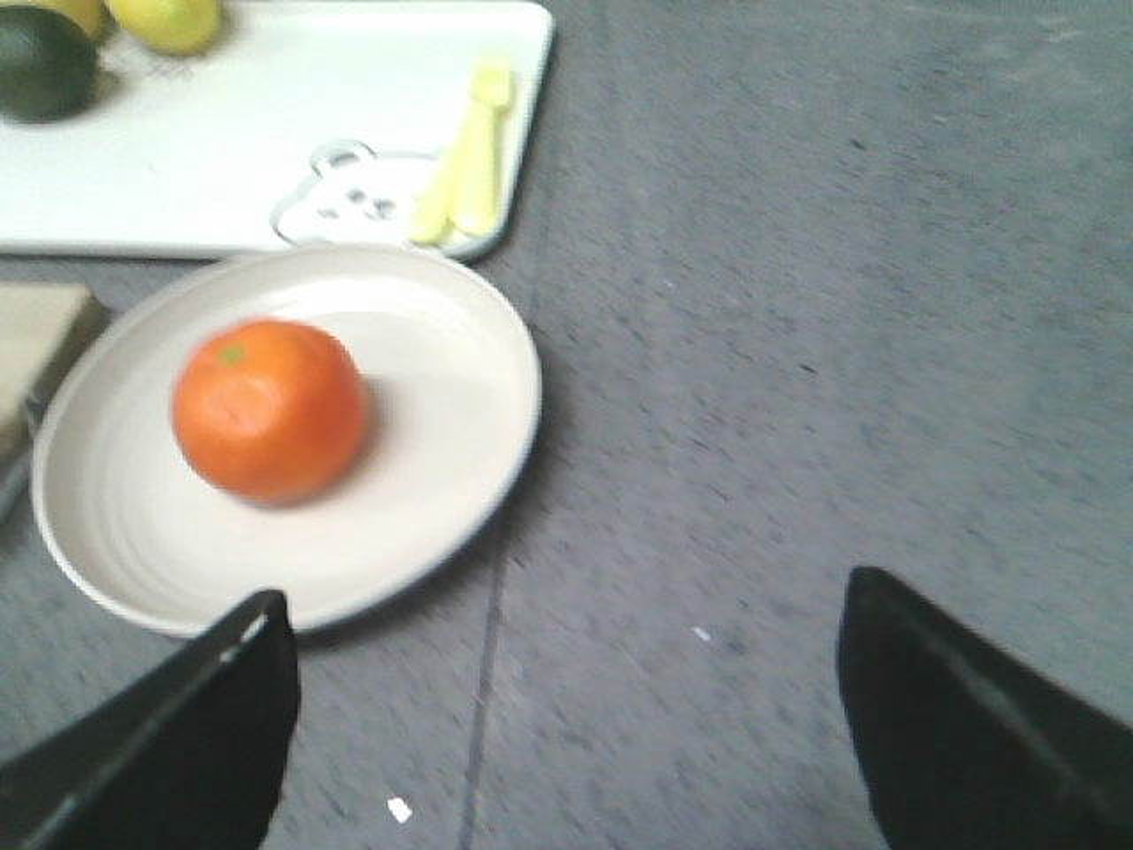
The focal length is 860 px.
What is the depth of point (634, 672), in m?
0.282
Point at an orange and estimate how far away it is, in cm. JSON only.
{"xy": [269, 397], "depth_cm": 31.3}
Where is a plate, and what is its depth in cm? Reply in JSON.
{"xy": [151, 540], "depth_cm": 33.5}
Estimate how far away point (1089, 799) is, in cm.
6.5
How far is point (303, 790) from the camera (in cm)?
26.7
